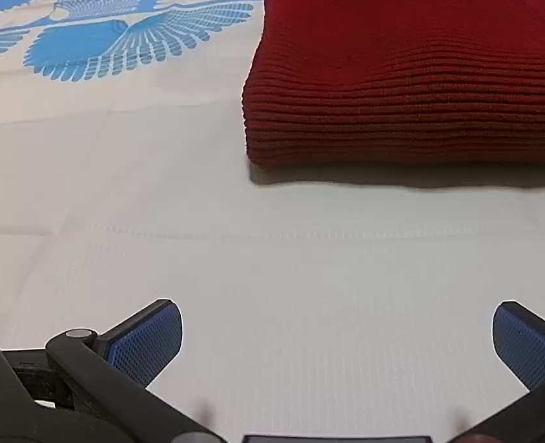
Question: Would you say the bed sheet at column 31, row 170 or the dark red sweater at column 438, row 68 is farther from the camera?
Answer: the bed sheet

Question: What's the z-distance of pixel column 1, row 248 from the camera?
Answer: 11.6in

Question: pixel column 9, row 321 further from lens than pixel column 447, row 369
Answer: yes

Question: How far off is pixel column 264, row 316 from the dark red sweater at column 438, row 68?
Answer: 7.3in

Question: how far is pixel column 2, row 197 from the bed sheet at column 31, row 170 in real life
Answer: 1.3in

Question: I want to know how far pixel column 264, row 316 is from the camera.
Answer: 9.7in

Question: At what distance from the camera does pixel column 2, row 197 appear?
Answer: 13.1in

